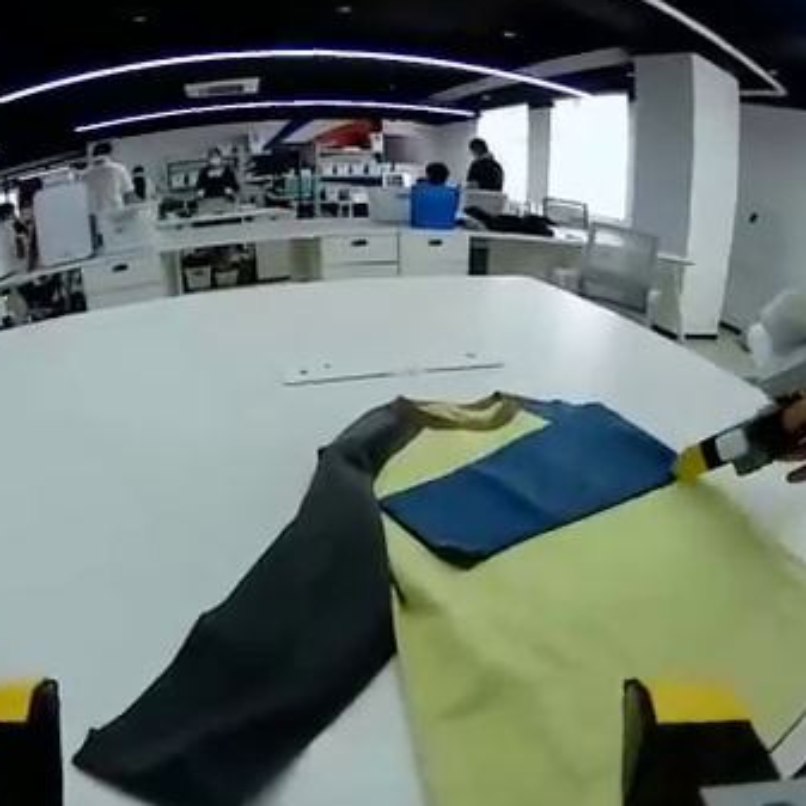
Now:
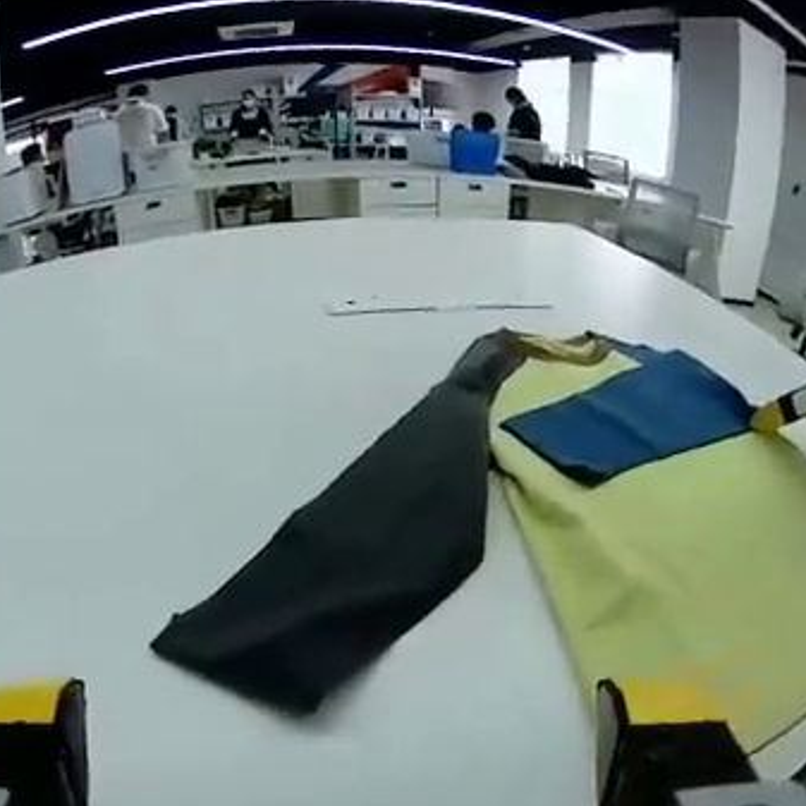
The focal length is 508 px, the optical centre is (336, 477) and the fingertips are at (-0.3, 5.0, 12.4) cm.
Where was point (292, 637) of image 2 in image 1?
[204, 749]
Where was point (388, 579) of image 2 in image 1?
[295, 679]
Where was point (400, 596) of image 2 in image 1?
[313, 696]
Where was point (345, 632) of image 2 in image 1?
[260, 738]
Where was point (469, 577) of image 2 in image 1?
[380, 669]
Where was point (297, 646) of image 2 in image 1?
[209, 760]
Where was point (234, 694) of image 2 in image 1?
out of view
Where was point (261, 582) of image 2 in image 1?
[174, 693]
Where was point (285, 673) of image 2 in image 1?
[202, 787]
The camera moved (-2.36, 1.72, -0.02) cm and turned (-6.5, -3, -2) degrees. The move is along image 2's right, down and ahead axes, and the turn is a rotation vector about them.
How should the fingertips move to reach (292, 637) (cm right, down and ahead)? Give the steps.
Same point in image 1: (204, 749)
Lens distortion: too large to triangulate
Estimated depth ≈ 23.2 cm
Right of the camera ≈ -2.0 cm
Down from the camera ≈ 7.6 cm
From the fingertips = (right, down, depth) − fingertips = (-2.0, 7.6, 23.2) − (-0.3, 5.0, 12.4) = (-1.7, 2.6, 10.8) cm
Between the fingers? no
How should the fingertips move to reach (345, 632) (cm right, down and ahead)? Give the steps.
Same point in image 1: (260, 738)
Lens distortion: too large to triangulate
Estimated depth ≈ 23.5 cm
Right of the camera ≈ 0.5 cm
Down from the camera ≈ 7.4 cm
From the fingertips = (right, down, depth) − fingertips = (0.5, 7.4, 23.5) − (-0.3, 5.0, 12.4) = (0.8, 2.4, 11.1) cm
Between the fingers? no
